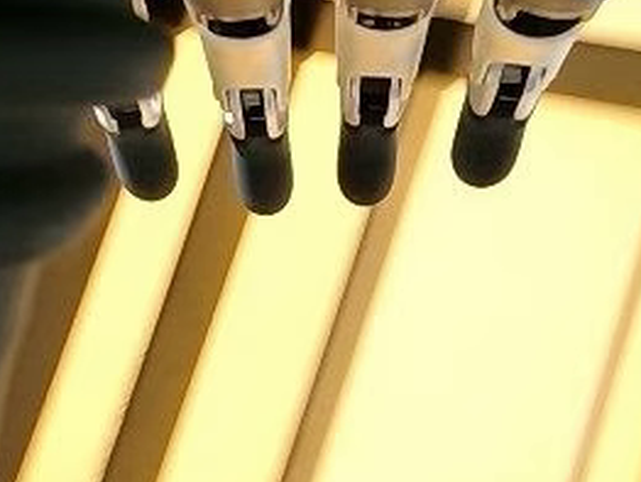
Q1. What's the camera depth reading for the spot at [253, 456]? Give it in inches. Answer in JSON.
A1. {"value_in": 26.9}

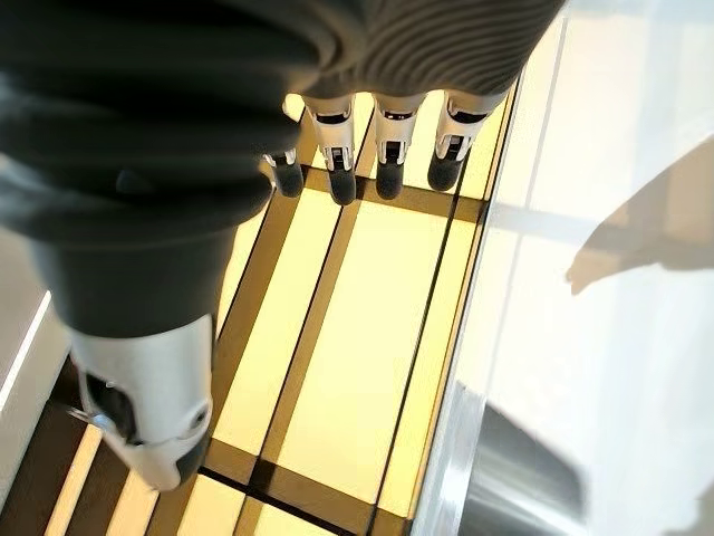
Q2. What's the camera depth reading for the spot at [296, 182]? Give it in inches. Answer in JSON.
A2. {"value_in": 7.2}

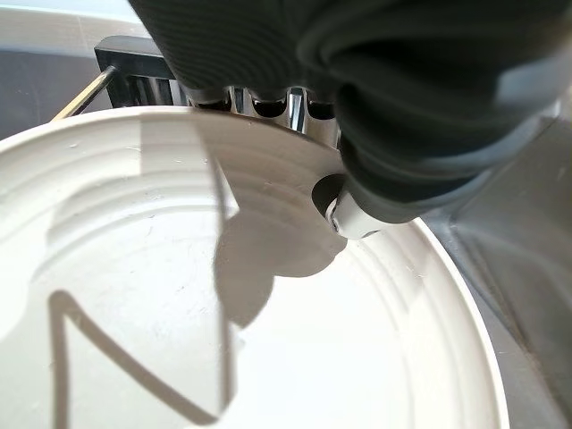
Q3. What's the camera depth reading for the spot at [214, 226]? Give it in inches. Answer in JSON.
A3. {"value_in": 4.9}

